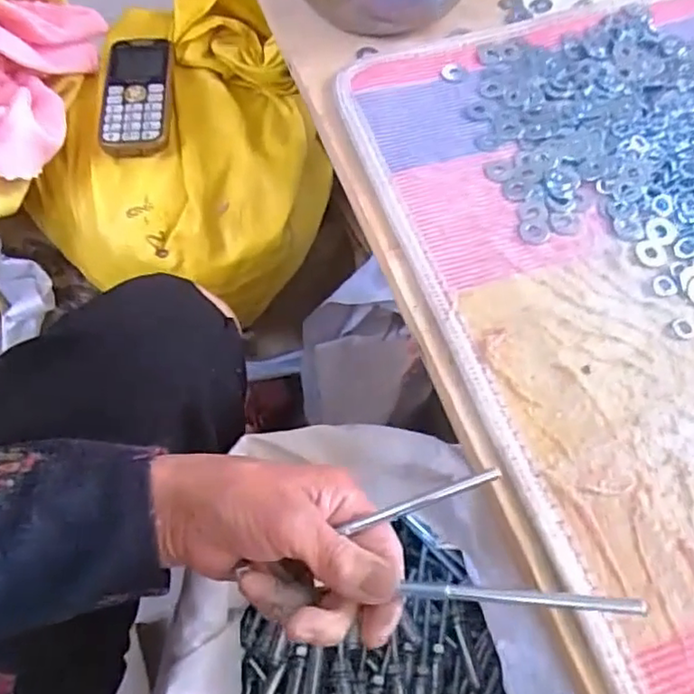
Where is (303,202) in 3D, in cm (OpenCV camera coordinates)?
(-3.9, -12.8, 55.3)

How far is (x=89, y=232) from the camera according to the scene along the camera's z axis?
1.741 ft

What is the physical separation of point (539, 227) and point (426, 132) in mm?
110

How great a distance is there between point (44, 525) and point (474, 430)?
0.755 ft

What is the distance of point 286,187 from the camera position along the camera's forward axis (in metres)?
0.520

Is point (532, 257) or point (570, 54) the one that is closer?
point (532, 257)

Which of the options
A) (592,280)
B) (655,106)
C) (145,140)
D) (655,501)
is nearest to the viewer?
(655,501)

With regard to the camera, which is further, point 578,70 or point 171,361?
point 578,70

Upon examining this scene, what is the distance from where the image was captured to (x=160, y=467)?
1.079ft

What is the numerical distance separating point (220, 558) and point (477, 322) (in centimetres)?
19.1

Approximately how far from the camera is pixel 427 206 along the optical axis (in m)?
0.418

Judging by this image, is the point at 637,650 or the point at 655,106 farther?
the point at 655,106

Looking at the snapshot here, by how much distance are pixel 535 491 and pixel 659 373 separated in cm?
10.2

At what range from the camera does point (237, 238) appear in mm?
530

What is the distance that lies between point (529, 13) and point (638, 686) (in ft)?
1.631

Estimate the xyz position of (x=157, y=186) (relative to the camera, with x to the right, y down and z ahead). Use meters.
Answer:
(-0.158, -0.134, 0.516)

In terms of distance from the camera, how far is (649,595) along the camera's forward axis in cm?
30.3

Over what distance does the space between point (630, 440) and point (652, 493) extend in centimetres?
2.8

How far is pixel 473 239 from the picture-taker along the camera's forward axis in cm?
40.4

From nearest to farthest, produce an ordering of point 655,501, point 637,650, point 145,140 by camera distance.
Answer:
point 637,650 → point 655,501 → point 145,140

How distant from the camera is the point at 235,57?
1.829 feet

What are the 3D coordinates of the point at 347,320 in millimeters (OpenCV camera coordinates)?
(0, -29, 658)

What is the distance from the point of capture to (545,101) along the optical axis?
46.6 cm
